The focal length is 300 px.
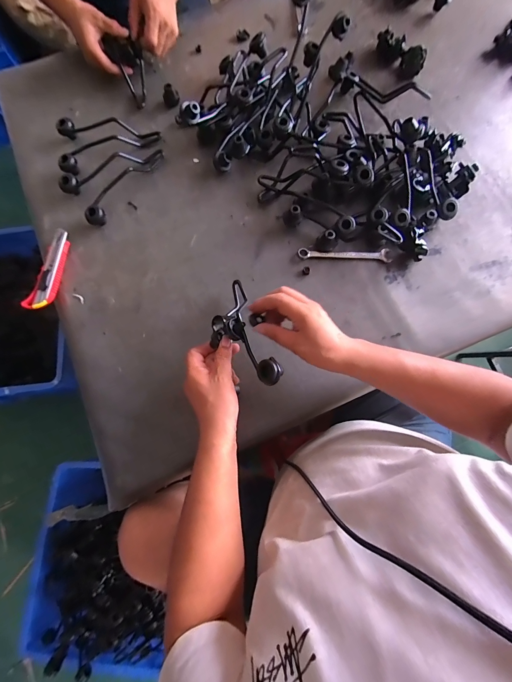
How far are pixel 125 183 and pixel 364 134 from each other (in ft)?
1.547

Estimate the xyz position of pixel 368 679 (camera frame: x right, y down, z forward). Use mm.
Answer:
(67, 203, 177)

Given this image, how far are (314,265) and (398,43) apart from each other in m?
0.501

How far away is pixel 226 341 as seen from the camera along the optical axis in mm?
430

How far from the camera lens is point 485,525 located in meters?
0.217

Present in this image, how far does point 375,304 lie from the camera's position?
0.504 m

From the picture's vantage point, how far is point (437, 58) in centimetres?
62.2

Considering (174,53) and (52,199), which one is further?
(174,53)

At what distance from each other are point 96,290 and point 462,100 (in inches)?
31.51

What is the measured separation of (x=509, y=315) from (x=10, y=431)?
161.6cm

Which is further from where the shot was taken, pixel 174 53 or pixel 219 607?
pixel 174 53

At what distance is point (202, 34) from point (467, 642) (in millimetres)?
985

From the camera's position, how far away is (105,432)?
474 millimetres

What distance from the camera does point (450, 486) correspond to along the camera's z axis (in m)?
0.260

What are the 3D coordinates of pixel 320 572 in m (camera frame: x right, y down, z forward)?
(0.056, 0.201, 0.258)

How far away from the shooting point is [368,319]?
0.499 m

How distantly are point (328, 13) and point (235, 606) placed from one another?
107.9 cm

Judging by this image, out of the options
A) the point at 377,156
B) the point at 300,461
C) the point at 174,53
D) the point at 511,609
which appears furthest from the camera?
the point at 174,53

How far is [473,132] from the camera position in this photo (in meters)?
0.577

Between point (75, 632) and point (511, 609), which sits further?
point (75, 632)

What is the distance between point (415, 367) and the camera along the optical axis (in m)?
0.373

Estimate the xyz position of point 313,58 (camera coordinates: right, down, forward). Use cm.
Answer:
(10.9, -53.2, 55.9)

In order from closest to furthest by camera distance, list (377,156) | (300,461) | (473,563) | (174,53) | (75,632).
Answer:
1. (473,563)
2. (300,461)
3. (377,156)
4. (174,53)
5. (75,632)
